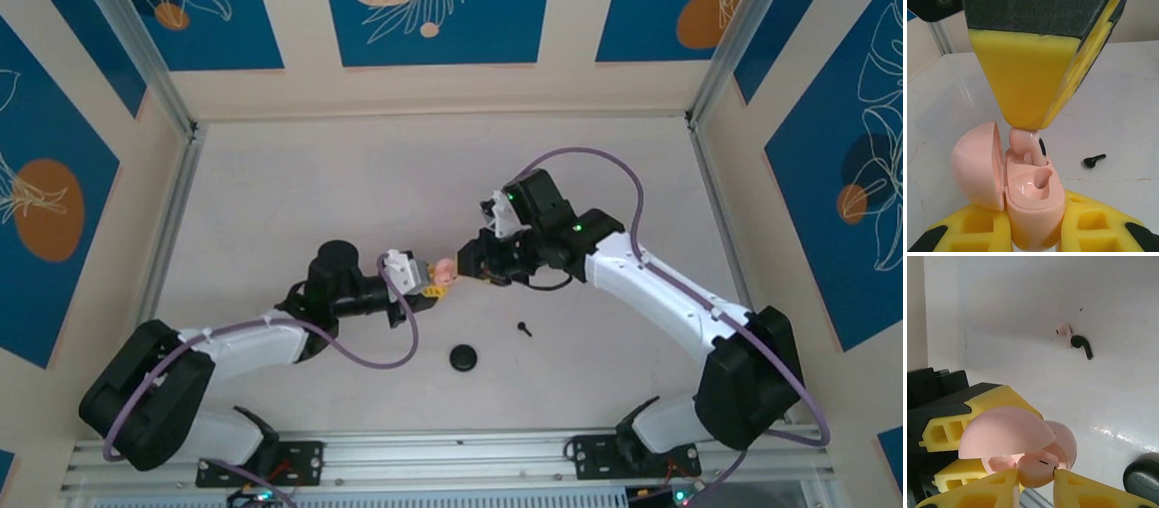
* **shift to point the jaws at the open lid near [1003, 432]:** 1 cm to the left, 2 cm up
